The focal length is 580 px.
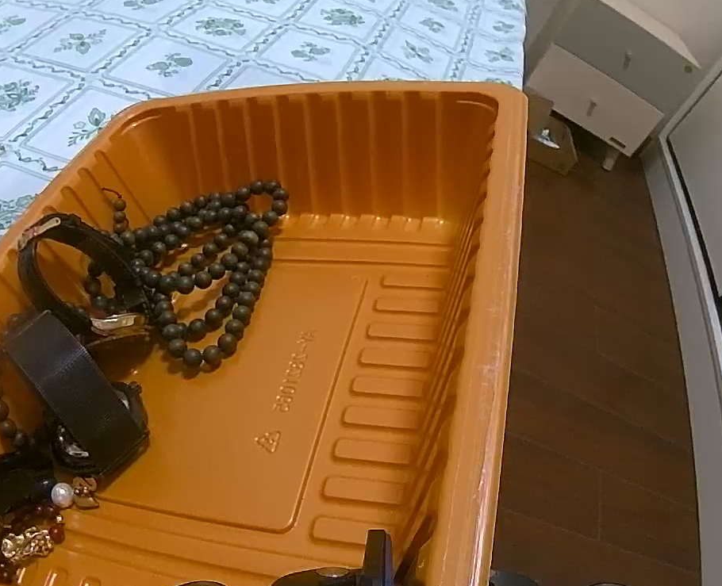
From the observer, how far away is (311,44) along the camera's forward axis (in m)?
0.52

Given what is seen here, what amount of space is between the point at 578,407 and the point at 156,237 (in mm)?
1021

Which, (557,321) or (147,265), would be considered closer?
(147,265)

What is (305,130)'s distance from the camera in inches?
11.25

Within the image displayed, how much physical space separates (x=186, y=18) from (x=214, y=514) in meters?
0.46

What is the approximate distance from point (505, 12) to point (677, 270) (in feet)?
3.41

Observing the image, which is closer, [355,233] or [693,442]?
[355,233]

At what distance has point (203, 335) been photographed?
0.807 feet

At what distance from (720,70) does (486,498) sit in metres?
2.09

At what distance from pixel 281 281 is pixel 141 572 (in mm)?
141

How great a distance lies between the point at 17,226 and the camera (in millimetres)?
229

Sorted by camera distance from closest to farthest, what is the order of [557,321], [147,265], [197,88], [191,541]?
[191,541]
[147,265]
[197,88]
[557,321]

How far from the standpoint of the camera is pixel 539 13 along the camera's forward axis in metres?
1.72

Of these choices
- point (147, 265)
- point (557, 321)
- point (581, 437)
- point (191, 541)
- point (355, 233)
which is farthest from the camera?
point (557, 321)

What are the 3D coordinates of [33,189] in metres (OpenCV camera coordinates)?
(-0.190, -0.068, 0.306)

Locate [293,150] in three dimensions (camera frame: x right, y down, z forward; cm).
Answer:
(-3.4, -7.3, 29.2)

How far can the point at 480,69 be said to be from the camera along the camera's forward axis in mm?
618

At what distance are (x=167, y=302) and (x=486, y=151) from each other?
0.15 m

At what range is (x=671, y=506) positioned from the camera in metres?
1.02

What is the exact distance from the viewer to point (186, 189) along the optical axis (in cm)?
31.4

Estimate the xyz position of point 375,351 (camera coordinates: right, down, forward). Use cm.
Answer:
(0.6, 2.3, 23.3)

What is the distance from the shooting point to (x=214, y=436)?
0.21 metres

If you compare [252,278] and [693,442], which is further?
[693,442]
